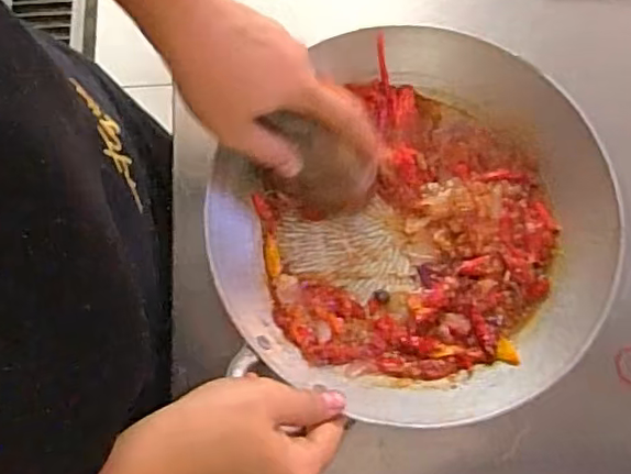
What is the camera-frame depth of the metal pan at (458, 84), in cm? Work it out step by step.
Edge pixels: (204, 225), (624, 225)
Actual size across the view ≈ 30.9 cm
Size in pixels = 624 - 204 = 420 px
Focal length ≈ 640 px
Depth = focal length · actual size / size in pixels = 640 · 30.9 / 420 = 47.1 cm
